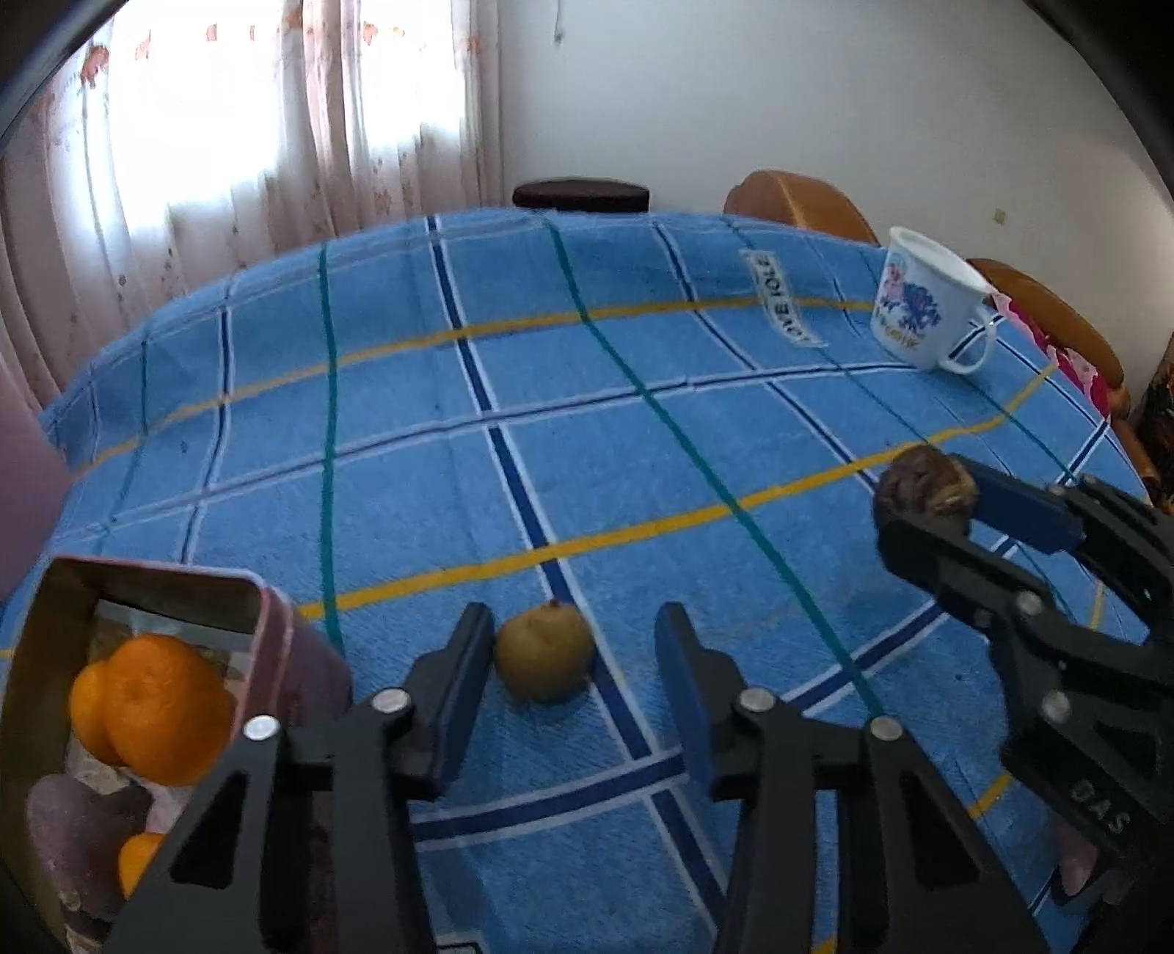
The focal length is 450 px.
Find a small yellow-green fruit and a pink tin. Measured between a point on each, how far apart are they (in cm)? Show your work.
Small yellow-green fruit: at (545, 652), depth ~ 10.7 cm
Pink tin: at (283, 624), depth ~ 9.0 cm
Difference across the image ~ 6.4 cm
Depth difference = 10.7 - 9.0 = 1.7 cm
Total distance = sqrt(difference across the image**2 + depth difference**2) = sqrt(6.4**2 + 1.7**2) = 6.6 cm
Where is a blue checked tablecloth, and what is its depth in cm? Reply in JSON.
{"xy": [588, 454], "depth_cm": 18.6}
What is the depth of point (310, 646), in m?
0.099
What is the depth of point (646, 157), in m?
1.751
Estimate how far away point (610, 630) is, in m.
0.134
